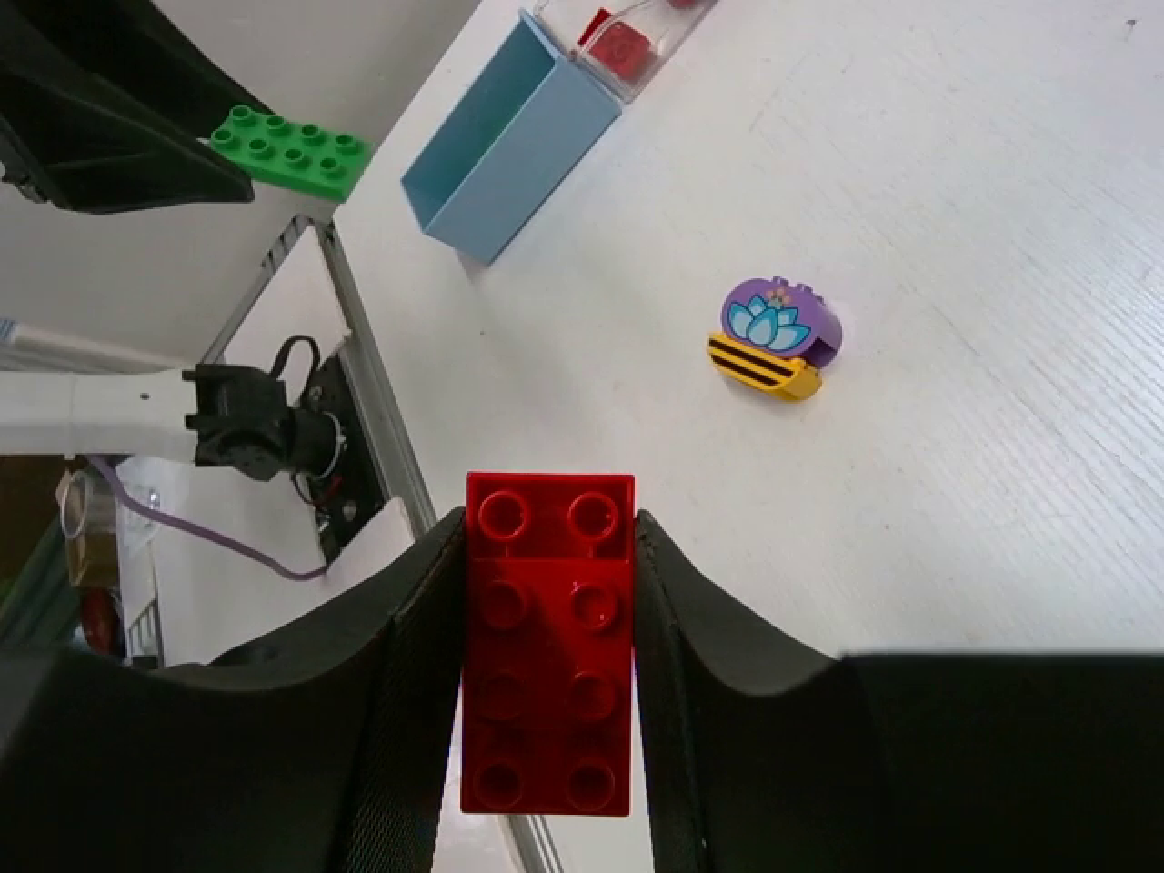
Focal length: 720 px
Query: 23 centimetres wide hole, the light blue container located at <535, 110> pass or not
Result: yes
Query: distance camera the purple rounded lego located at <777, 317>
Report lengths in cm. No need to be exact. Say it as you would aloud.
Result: forty centimetres
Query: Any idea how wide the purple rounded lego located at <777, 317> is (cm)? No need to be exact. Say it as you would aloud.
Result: four centimetres
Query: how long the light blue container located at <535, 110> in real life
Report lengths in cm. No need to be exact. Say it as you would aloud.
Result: sixteen centimetres
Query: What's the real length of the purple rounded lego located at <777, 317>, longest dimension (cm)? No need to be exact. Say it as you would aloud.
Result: seven centimetres
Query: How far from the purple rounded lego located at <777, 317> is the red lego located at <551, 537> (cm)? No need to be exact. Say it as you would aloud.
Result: thirty centimetres
